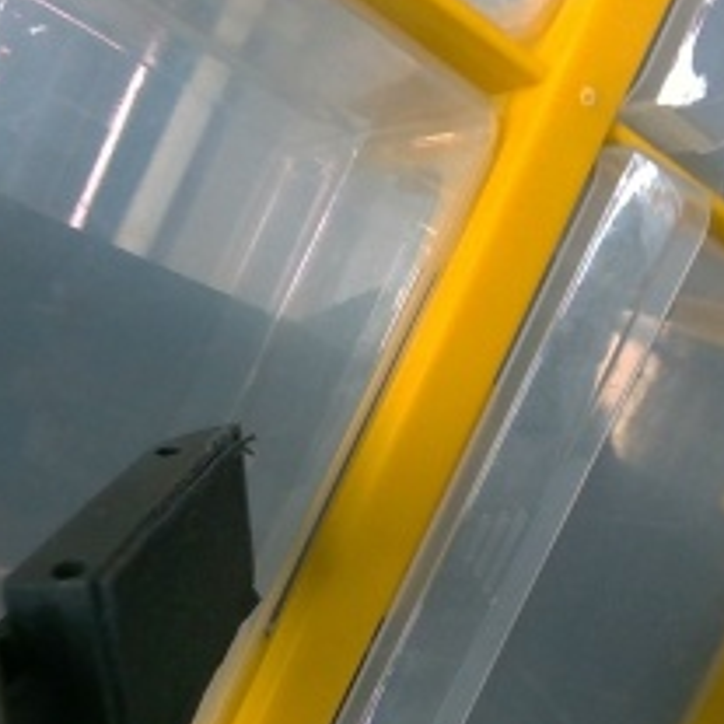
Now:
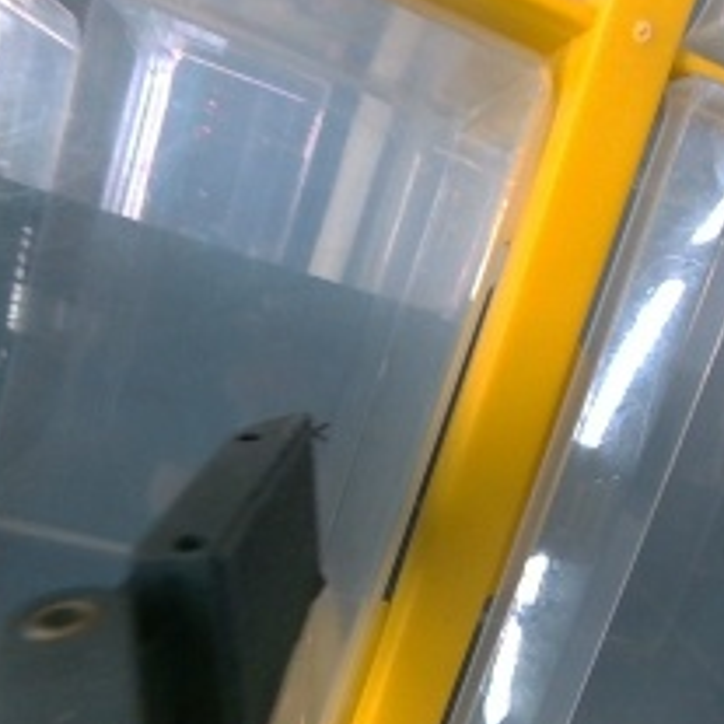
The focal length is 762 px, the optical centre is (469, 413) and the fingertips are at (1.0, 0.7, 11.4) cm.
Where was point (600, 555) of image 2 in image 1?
[500, 584]
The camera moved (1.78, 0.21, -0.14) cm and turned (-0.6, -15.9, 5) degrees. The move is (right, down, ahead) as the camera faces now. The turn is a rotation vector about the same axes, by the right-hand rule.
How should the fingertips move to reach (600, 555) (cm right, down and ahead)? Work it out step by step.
In image 1: (500, 584)
Lens distortion: small
With the camera's turn undone = (500, 584) rotated by (0.6, 15.9, -5) degrees = (735, 572)
Shift in x = 735 − 600 = 135 px
Pixels from centre = 735 − 469 = 266 px
Depth = (focal length × move right − pixels from centre × move ahead) ÷ shift = (762 × 1.78 − 266 × (-0.14)) ÷ 135 = (1356.36 − (-37.24)) ÷ 135 = 1393.6 ÷ 135 = 10.3 cm
Right of the camera = (x − centre x) × depth ÷ focal length = (600 − 469) × 10.3 ÷ 762 = 1.8 cm
Down from the camera = (y − centre y) × depth ÷ focal length = (555 − 413) × 10.3 ÷ 762 = 1.9 cm
From the fingertips = (right, down, depth) − fingertips = (1.8, 1.9, 10.3) − (1.0, 0.7, 11.4) = (0.8, 1.2, -1.1) cm
Would the fingertips close on that exact spot? yes
